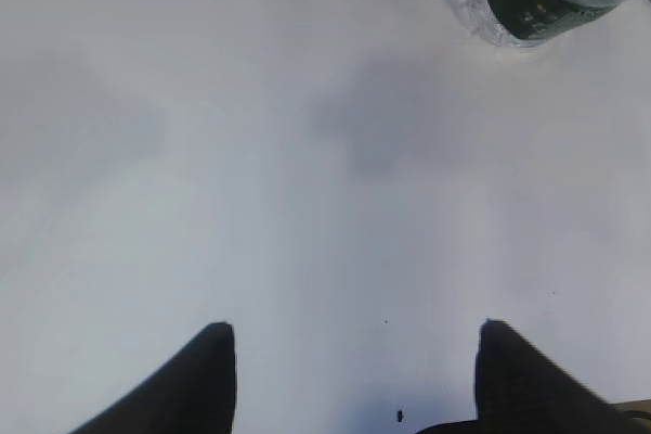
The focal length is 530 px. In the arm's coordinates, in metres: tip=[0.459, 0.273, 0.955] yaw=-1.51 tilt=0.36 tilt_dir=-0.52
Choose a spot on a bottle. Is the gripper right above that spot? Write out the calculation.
Bottle: pixel (518, 12)
Going straight down, the gripper lands at: (290, 259)
Gap right in the image ≈ 0.105 m
Gap up in the image ≈ 0.122 m
Image right, in the arm's axes = (cos(yaw), sin(yaw)) = (cos(-1.51), sin(-1.51)) = (0.061, -0.998)
Image up, in the arm's axes = (-sin(yaw), cos(yaw)) = (0.998, 0.061)
Move = gap right · image right + gap up · image up = 0.105 · (0.061, -0.998) + 0.122 · (0.998, 0.061) = (0.128, -0.097) m
New position = tip + move = (0.459, 0.273) + (0.128, -0.097) = (0.587, 0.176) m
Length of the move = √(0.128² + (-0.097)²) = 0.161 m
Lined up (within 0.02 m)? 0.161 ≥ 0.02, so no
